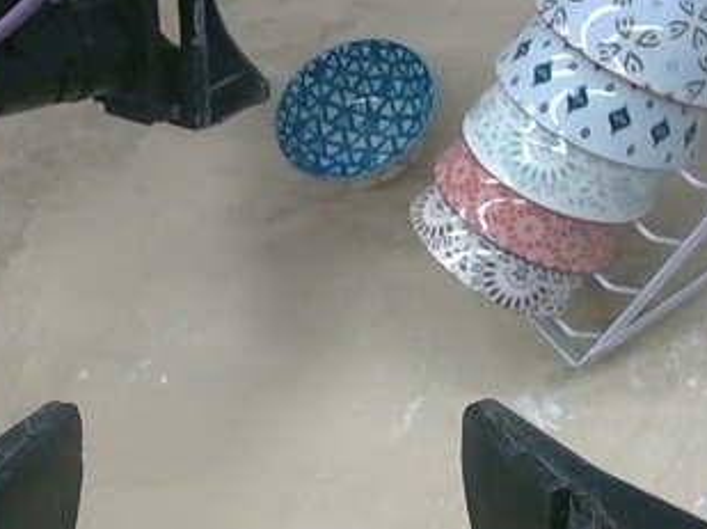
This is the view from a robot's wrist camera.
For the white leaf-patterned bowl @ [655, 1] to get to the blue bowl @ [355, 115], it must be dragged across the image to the left.
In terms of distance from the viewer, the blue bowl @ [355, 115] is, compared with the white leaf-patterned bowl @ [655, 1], farther.
